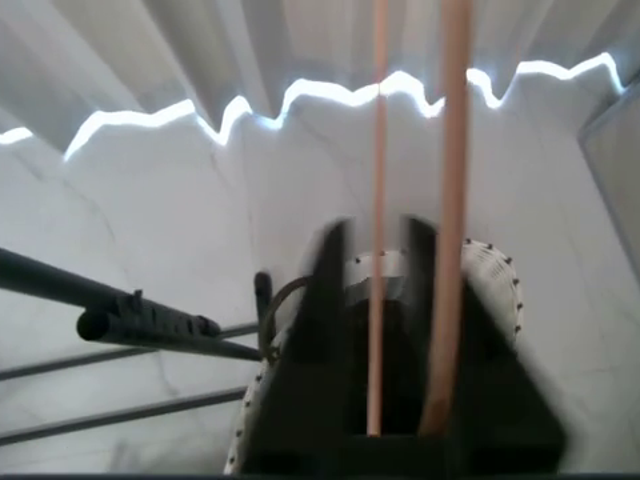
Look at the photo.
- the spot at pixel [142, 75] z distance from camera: 1.039 metres
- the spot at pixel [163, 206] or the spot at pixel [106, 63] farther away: the spot at pixel [163, 206]
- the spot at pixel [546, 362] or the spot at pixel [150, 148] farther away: the spot at pixel [150, 148]
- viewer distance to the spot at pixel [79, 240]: 1.124 metres
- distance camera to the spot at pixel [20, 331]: 1.068 metres
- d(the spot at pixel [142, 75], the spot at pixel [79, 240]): 0.447 metres
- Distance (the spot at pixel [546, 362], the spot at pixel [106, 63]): 1.227 metres
